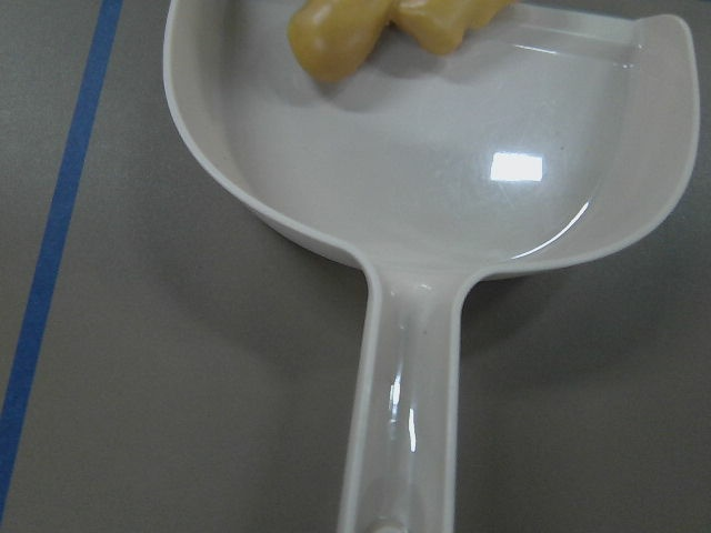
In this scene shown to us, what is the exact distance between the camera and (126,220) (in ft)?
0.77

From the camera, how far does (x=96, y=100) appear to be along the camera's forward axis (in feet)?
0.80

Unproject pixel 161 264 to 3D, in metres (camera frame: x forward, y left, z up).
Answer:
(0.230, 0.086, 0.002)

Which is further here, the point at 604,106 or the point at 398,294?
the point at 604,106

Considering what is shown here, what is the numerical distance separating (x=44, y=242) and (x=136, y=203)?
0.140ft

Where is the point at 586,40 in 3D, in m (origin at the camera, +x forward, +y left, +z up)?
(0.261, -0.117, 0.116)

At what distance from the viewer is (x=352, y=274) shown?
233 mm

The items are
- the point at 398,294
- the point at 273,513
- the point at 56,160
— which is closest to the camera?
the point at 398,294

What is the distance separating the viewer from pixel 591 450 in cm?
22.3

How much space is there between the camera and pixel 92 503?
20.9 centimetres

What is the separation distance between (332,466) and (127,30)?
0.747 ft

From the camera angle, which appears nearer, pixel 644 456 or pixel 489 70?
pixel 644 456

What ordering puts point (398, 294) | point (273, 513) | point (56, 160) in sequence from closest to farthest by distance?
1. point (398, 294)
2. point (273, 513)
3. point (56, 160)

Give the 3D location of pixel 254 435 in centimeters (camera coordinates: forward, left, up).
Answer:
(21.7, 4.2, -7.0)

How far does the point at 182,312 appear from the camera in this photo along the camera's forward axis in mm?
226

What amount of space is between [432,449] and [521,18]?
0.22 m

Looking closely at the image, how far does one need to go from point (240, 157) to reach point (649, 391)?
0.697 ft

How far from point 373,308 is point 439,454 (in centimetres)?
4.9

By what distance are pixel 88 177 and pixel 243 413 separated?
129mm

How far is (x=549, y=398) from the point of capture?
227 millimetres

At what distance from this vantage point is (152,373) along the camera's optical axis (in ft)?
0.72

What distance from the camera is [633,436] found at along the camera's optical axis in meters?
0.23

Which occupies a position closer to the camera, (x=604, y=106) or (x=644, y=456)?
(x=644, y=456)
